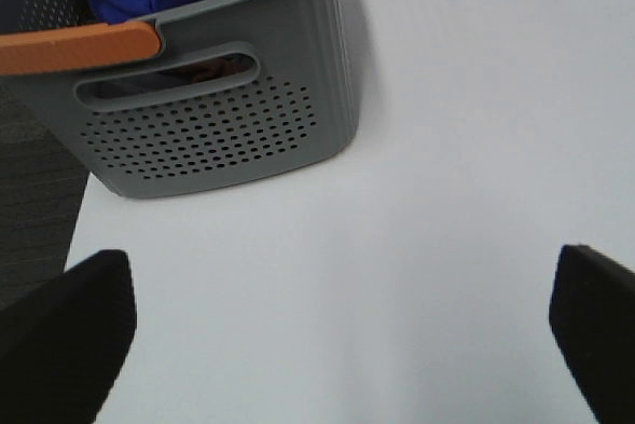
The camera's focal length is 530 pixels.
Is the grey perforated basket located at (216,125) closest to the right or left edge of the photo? left
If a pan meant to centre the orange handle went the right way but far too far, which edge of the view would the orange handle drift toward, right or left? right
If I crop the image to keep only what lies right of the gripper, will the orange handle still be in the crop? no
